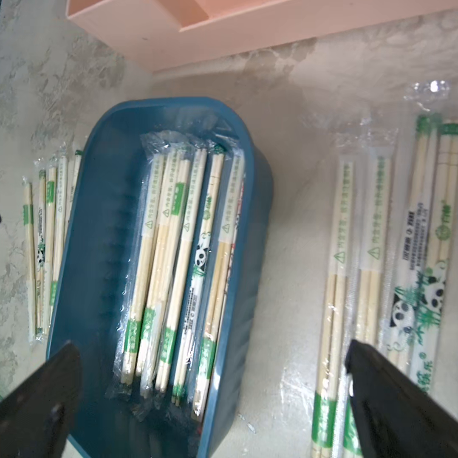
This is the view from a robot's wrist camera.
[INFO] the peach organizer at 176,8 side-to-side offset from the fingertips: Left by 3 cm
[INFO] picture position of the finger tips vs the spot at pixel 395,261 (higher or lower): Lower
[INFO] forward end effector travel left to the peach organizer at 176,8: 19 cm
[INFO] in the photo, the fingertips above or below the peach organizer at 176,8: Below
